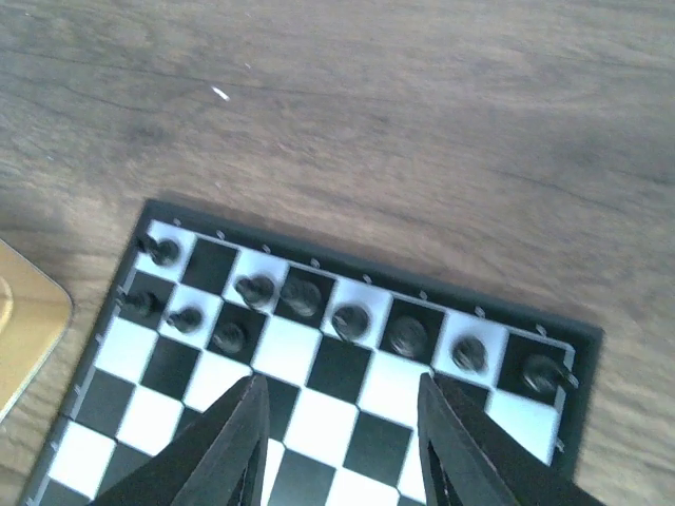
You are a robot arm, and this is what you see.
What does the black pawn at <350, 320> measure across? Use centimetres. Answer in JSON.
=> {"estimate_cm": 2.0}
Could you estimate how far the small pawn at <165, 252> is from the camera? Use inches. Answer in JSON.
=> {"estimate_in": 9.8}
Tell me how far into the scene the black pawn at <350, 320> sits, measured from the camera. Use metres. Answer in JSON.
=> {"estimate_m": 0.225}
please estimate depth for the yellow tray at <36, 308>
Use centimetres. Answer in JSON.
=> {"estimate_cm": 24.8}
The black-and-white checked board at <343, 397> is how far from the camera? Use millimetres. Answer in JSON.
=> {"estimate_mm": 220}
